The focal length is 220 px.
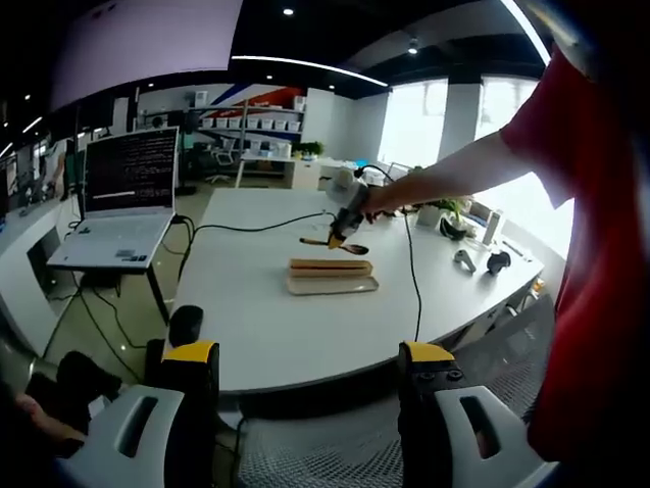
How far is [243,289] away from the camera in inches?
18.64

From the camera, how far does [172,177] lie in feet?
1.529

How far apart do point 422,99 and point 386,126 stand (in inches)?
46.86

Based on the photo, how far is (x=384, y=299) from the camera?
52.9 cm

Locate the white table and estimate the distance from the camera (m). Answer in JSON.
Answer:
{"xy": [264, 326], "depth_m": 0.391}

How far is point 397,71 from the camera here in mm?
3268

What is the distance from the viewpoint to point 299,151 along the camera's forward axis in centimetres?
348.5

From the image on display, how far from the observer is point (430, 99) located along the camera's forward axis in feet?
9.893

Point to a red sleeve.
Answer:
[550,127]

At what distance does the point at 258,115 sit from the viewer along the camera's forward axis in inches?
163.79

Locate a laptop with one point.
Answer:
(127,203)

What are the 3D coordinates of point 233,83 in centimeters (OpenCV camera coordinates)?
(-209.2, -374.5, 364.0)

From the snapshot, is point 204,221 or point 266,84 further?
point 266,84

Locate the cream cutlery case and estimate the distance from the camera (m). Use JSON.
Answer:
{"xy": [331, 277], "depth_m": 0.574}

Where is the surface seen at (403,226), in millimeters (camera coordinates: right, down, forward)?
(420, -95, 1098)

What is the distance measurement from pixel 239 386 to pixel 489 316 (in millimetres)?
801

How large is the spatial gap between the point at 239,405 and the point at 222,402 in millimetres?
28

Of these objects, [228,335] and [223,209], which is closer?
[228,335]

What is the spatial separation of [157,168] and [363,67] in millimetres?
4965

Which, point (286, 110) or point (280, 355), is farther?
point (286, 110)

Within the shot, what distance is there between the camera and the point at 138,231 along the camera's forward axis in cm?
37.8
